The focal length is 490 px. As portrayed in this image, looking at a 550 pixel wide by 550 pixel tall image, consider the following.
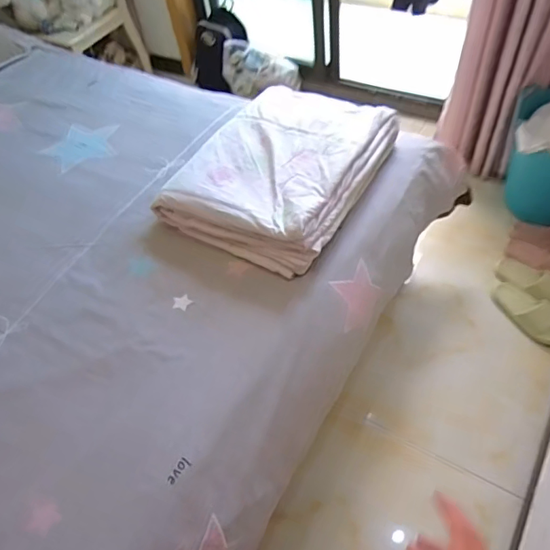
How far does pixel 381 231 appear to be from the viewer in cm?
114.5

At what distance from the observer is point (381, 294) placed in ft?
3.813

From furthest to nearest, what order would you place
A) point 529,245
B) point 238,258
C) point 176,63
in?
point 176,63 > point 529,245 > point 238,258

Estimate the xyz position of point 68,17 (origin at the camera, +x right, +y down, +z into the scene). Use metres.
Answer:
(-0.817, -1.022, 1.923)

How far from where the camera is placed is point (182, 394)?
37.12 inches

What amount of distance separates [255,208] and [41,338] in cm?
54.7

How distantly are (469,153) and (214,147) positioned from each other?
1032 millimetres

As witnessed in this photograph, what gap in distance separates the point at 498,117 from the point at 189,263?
1.181 m

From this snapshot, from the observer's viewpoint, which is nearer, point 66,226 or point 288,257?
point 288,257

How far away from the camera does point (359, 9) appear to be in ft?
6.396

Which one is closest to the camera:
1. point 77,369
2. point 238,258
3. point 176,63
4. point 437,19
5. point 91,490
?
point 91,490

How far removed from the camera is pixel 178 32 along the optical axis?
7.231 ft

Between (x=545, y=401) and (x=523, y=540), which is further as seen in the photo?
(x=545, y=401)

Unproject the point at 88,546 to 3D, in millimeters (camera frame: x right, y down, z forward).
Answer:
(-302, 441, 786)

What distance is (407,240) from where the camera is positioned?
1.286 metres

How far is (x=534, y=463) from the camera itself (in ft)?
4.038

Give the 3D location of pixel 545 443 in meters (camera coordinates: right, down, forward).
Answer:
(0.694, 0.433, 1.244)

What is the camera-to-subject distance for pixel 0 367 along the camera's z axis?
3.324 ft

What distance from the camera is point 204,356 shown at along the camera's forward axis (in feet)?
3.272

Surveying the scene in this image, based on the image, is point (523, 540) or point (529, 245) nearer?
point (523, 540)

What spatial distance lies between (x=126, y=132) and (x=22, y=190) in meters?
0.355

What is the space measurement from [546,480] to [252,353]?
29.24 inches

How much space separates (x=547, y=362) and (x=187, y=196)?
1091mm
